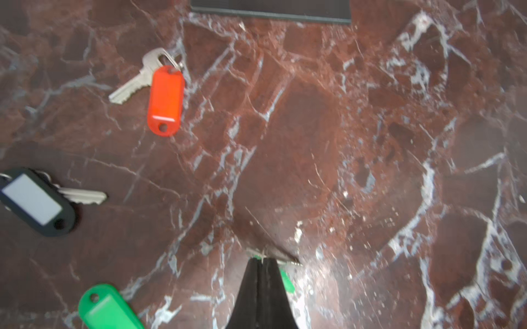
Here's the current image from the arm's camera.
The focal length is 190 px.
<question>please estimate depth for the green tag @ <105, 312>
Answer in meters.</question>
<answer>Around 0.12 meters.</answer>
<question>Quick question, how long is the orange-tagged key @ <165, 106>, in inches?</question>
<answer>That's around 2 inches.</answer>
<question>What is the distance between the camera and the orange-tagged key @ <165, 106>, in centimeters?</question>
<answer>That's 13 centimeters.</answer>
